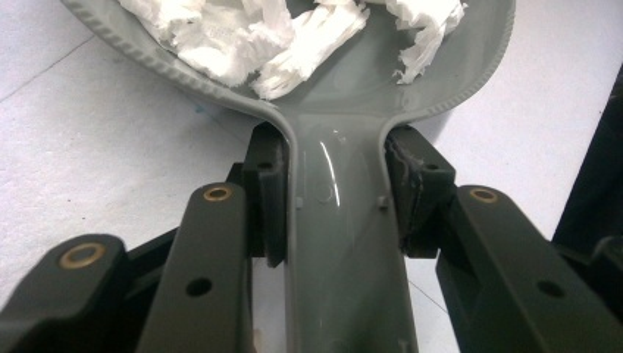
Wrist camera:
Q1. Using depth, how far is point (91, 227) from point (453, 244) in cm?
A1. About 10.2 centimetres apart.

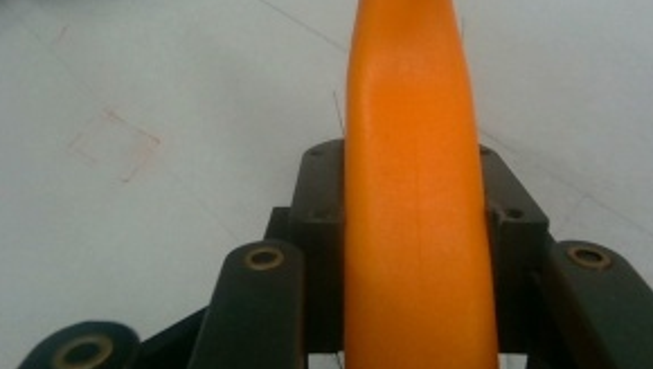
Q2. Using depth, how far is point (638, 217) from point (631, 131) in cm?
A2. About 3.3 centimetres apart.

